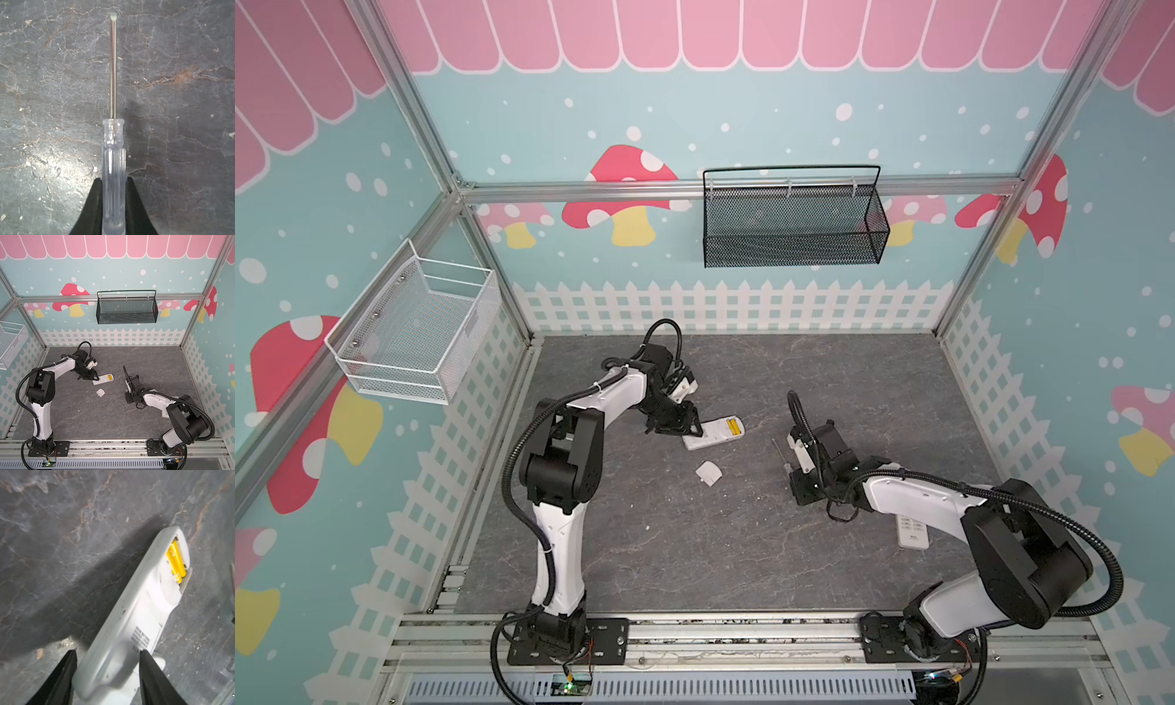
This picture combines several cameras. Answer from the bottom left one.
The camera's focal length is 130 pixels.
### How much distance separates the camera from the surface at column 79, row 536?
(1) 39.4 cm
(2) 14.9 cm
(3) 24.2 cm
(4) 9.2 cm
4

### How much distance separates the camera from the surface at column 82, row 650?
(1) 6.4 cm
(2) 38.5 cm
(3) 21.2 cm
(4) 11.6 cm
4

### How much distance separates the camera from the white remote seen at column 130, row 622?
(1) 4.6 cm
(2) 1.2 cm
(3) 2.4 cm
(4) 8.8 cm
4

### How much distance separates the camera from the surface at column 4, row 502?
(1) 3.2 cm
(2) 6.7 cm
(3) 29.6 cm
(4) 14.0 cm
2

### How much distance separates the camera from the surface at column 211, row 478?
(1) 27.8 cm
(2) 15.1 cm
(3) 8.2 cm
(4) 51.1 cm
2

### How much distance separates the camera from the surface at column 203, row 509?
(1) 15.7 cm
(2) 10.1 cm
1

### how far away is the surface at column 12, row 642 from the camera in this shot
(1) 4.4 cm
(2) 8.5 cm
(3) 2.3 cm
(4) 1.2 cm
2

